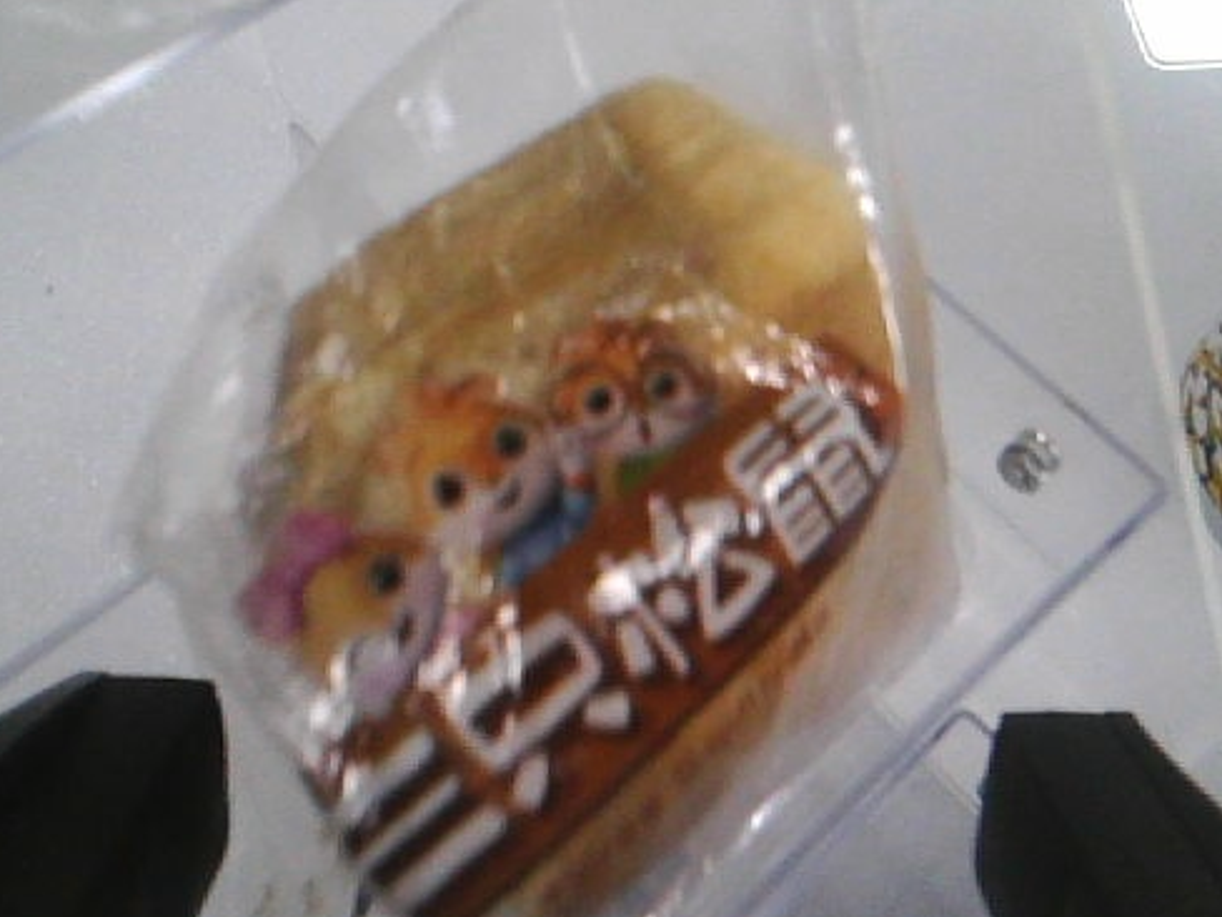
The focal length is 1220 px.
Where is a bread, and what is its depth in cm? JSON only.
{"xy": [604, 517], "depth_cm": 11.1}
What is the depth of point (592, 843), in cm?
11.3
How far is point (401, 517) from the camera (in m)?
0.111
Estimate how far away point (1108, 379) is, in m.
0.324
